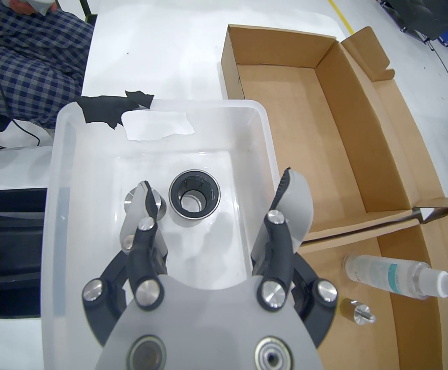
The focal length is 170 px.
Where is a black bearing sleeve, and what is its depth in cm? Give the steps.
Position in the image: (211, 193)
Edge pixels: (168, 194), (220, 194)
Size in pixels = 220 - 168 = 52 px
Actual size ≈ 5.1 cm
Distance from the camera = focal length · actual size / size in pixels = 170 · 5.1 / 52 = 16.7 cm
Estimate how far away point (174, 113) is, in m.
0.17
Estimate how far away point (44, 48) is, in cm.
37.9
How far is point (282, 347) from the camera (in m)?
0.04
